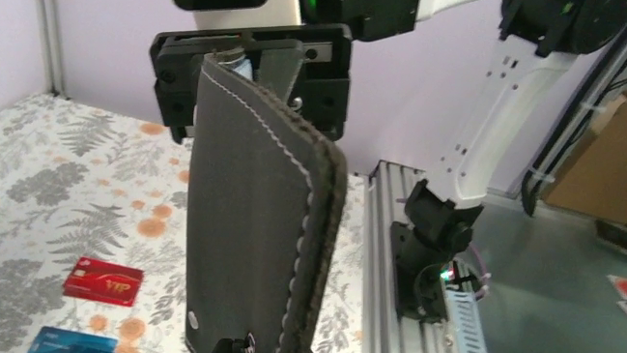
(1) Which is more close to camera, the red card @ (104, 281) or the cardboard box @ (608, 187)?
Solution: the red card
